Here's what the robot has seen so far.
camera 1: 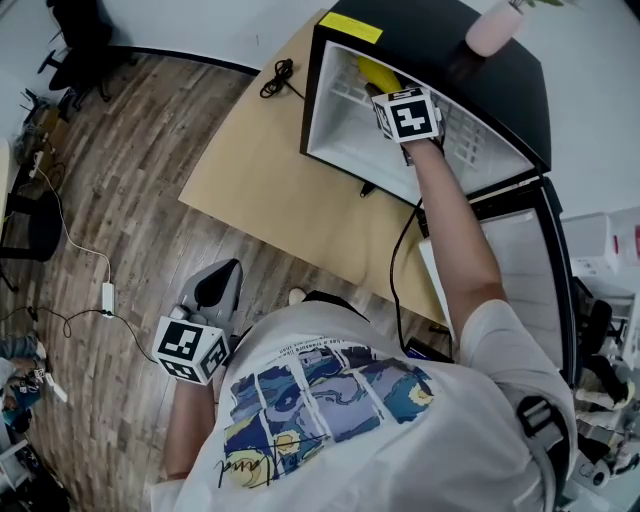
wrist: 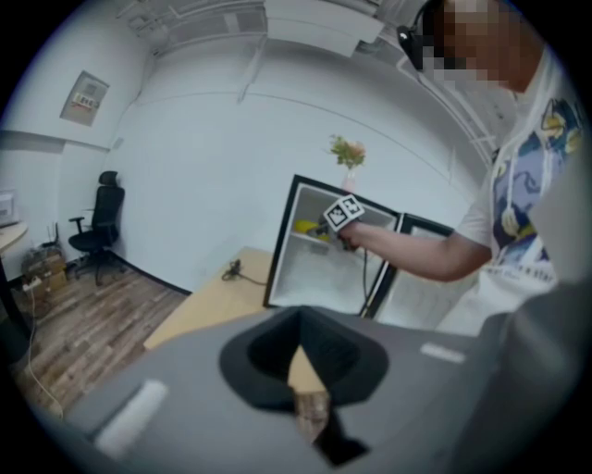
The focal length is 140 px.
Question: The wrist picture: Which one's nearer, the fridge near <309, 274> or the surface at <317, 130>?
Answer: the fridge near <309, 274>

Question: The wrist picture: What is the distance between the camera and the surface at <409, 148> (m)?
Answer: 1.162 meters

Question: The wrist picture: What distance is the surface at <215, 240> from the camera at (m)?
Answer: 1.137 meters

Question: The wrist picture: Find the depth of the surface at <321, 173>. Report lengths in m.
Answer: 1.119 meters

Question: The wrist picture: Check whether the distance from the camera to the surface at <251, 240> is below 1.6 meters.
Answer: yes

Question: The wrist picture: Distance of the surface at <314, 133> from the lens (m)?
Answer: 1.063 meters

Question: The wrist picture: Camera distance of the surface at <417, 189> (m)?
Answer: 1.230 meters

